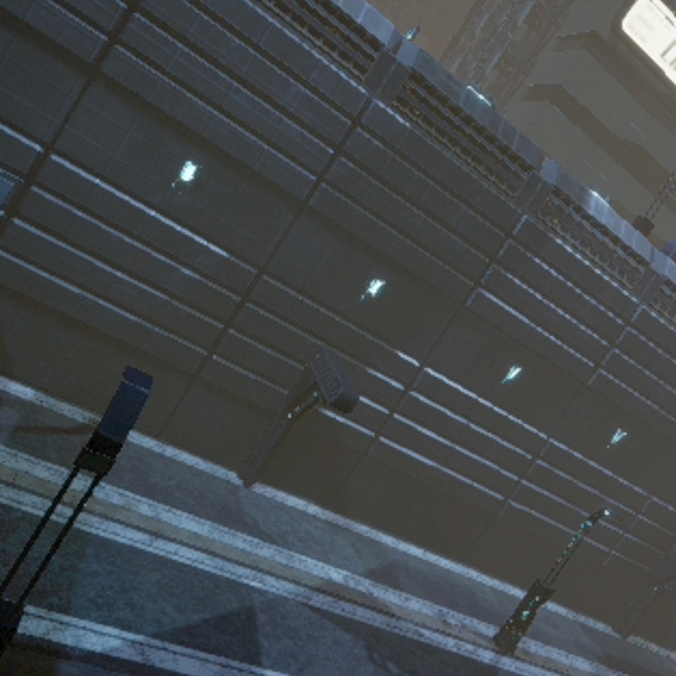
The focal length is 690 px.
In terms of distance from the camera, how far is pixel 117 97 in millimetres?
19108

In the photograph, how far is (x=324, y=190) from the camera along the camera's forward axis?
2046 cm

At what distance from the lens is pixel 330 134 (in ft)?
65.7

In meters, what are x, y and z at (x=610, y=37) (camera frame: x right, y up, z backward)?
(13.37, 14.73, -32.13)

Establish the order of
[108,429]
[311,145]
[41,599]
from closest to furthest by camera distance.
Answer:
[108,429]
[41,599]
[311,145]

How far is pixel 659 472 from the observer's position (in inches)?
1039

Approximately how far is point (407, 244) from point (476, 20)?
2599cm

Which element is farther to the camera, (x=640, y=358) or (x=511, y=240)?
(x=640, y=358)

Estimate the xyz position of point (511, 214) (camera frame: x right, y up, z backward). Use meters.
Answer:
(5.66, 4.00, -21.67)

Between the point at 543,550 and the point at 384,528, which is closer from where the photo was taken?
the point at 384,528

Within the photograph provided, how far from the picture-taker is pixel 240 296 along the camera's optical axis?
69.5 feet

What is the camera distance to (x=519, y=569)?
1040 inches

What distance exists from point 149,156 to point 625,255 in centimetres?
1569

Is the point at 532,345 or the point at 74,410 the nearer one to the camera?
the point at 74,410

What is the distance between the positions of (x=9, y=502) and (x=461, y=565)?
15963 millimetres

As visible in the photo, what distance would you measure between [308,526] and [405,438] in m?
4.29

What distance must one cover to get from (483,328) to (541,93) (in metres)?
18.2

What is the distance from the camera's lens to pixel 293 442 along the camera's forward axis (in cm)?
2292

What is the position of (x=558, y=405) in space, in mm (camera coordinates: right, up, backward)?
(8229, -2521, -24460)

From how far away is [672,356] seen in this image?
24.7m

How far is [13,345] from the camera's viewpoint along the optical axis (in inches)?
809

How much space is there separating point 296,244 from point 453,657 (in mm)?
12720

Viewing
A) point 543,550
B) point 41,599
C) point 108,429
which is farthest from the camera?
point 543,550
